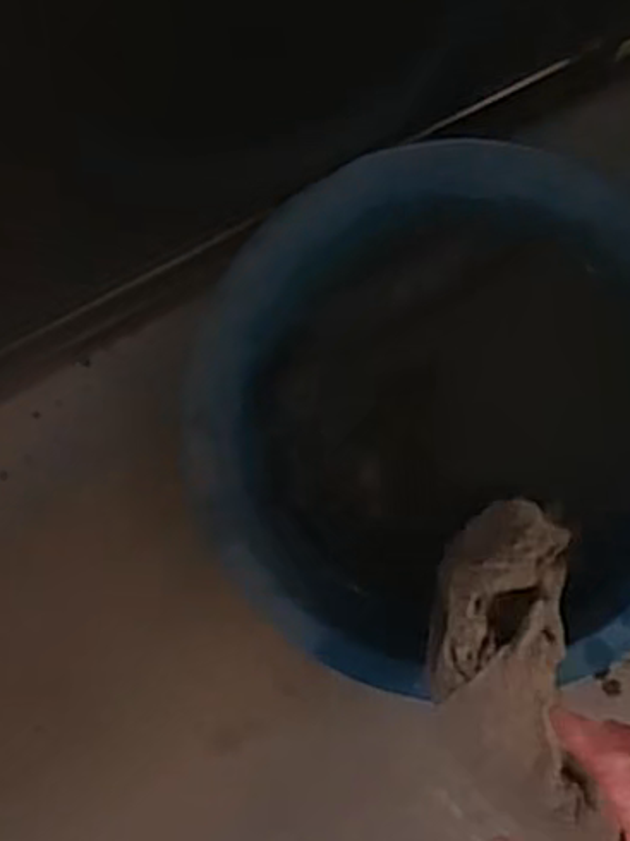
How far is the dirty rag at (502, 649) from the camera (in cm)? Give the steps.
Endpoints: (512, 497), (544, 840)
True size ~ 21.3 cm
Apparent size = sqrt((544 - 512)**2 + (840 - 497)**2) = 344 px
Focal length ~ 1070 px
Distance = focal length * true size / apparent size = 1070 * 21.3 / 344 = 66.3 cm
